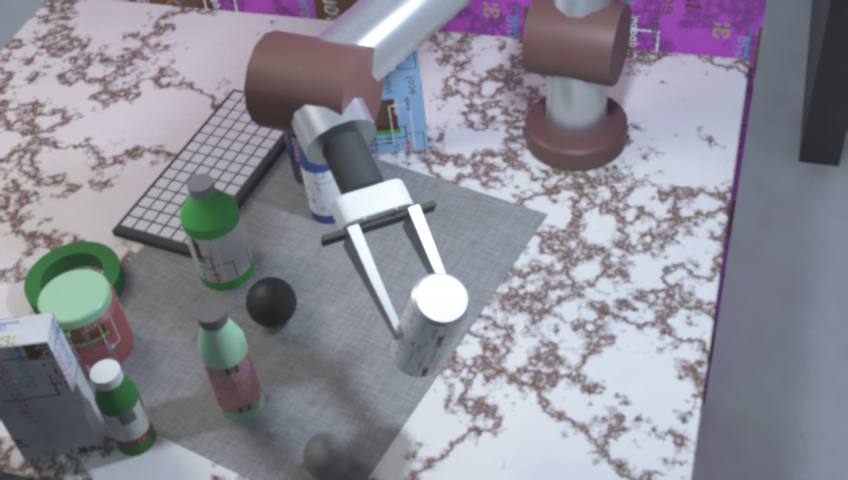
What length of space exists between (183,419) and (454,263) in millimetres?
363

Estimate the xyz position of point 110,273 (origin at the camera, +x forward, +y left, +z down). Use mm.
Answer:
(1349, 376, 40)

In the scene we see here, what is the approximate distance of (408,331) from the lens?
102.5 centimetres

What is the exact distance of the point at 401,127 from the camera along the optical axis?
1464 millimetres

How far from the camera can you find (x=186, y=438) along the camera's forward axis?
3.935 feet

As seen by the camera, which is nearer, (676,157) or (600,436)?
(600,436)

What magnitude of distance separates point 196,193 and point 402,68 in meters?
0.312

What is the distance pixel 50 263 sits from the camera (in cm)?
137.0

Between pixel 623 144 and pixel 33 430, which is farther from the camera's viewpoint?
pixel 623 144

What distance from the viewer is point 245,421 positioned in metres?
1.208

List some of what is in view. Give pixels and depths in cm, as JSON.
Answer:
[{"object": "can", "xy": [430, 324], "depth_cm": 98.5}]

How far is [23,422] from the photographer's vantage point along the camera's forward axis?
1.154 metres

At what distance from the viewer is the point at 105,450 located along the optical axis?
47.22 inches

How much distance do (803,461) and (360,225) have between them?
128.0 cm

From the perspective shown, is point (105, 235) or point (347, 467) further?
point (105, 235)

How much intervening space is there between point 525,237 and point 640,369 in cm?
23.6

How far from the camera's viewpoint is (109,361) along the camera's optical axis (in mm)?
1128

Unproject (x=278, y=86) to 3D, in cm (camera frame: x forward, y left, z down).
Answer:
(111.4, 14.4, -15.2)
